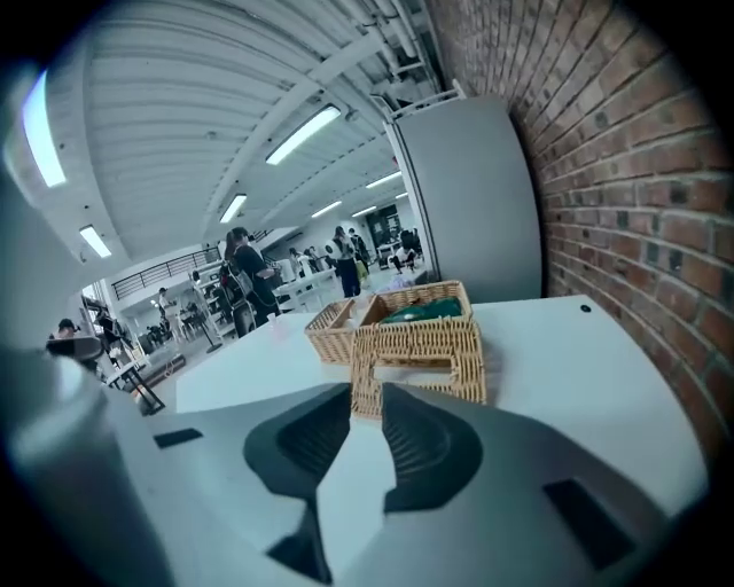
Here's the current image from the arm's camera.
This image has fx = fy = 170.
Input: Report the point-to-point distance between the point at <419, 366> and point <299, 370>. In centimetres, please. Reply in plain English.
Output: About 27.0 centimeters, straight-line.
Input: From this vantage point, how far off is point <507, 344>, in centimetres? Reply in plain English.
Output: It's about 25.0 centimeters away.
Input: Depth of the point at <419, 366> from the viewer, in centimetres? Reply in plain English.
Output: Maybe 27.2 centimeters.
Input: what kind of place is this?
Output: It looks like a large indoor workshop or studio space with a brick wall and a white ceiling.
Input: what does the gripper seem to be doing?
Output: It seems to be handling the woven lid or flap of a wicker basket, maybe opening or closing it.
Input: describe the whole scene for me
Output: A gripper with dark ribbed fingers is in front of a wicker basket on a white table, beside a brick wall and a tall grey cabinet-like unit. The basket has something dark green in it, and its woven lid or flap is at the gripper's fingertips. Behind it is a big room with strip lights, where several people are standing or sitting.
